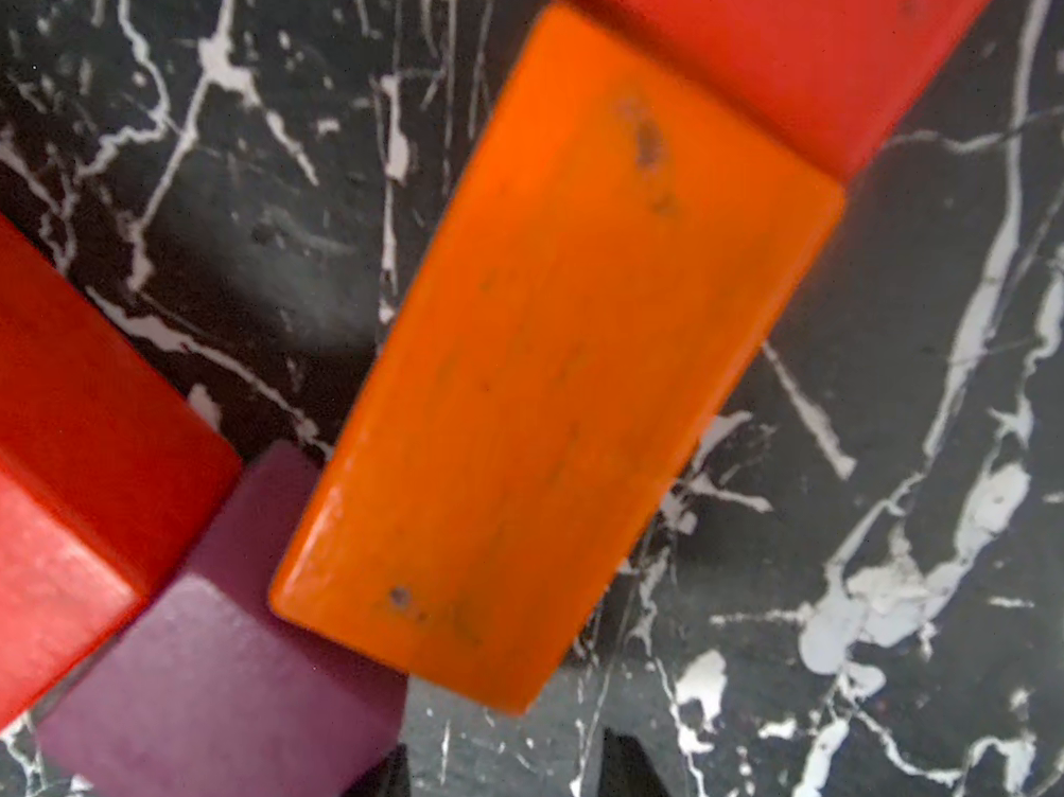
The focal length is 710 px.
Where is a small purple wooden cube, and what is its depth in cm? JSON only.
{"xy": [227, 715], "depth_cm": 7.5}
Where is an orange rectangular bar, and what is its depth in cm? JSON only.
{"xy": [545, 385], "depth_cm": 6.4}
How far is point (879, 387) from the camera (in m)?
0.097
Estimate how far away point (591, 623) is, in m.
0.108
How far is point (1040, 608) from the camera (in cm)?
10.7
